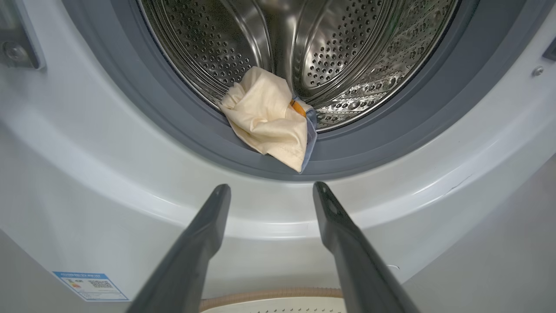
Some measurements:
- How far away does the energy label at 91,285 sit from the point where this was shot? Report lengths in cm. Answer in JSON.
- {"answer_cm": 23.1}
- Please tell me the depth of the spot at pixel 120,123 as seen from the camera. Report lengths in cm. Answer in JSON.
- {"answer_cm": 13.6}
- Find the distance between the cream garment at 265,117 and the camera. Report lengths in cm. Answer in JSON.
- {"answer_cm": 21.8}
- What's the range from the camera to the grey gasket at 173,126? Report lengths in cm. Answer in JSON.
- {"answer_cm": 15.8}
